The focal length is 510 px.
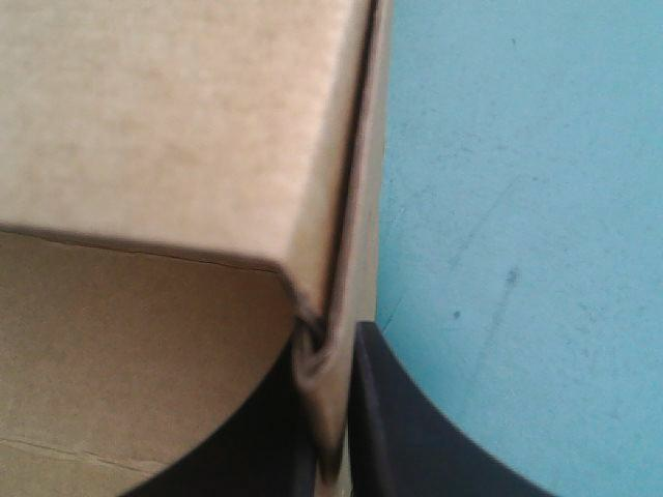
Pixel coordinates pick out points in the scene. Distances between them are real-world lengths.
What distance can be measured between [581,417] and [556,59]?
0.204 m

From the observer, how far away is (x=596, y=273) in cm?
28.3

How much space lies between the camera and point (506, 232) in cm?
29.2

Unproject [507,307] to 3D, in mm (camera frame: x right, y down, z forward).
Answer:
(98, 46, 284)

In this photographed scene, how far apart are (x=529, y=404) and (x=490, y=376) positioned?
2.4 cm

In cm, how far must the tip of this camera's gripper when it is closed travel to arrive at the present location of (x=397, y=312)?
17.2

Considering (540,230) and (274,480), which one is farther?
(540,230)

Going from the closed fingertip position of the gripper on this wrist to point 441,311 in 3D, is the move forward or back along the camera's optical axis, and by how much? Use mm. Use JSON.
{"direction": "forward", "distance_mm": 165}

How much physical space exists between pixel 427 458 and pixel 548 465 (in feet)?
0.792

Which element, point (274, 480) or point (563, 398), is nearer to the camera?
point (274, 480)

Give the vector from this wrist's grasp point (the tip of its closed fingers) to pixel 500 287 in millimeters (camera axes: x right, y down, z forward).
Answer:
(94, 3, 164)

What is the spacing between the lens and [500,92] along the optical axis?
1.015 ft

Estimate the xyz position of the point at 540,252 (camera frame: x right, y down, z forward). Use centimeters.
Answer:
(11.8, 1.5, 28.8)

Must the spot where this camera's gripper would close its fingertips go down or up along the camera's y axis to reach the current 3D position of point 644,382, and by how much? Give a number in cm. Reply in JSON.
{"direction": "down", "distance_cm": 5.1}

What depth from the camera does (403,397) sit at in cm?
8.7

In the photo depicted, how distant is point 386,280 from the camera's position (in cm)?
29.4

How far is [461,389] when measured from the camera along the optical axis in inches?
10.95

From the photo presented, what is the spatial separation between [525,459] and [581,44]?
24.0cm

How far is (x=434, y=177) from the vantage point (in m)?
0.303

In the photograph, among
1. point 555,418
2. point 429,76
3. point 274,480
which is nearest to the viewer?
point 274,480

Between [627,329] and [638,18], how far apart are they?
0.610 feet

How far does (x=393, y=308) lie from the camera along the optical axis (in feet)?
0.953

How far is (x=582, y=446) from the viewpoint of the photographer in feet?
0.878

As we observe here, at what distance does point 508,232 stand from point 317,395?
232 millimetres

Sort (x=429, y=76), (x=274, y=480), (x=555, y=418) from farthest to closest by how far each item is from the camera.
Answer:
(x=429, y=76) → (x=555, y=418) → (x=274, y=480)

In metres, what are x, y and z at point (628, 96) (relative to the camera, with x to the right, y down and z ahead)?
(0.174, -0.075, 0.301)

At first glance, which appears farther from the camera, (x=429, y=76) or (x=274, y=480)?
(x=429, y=76)
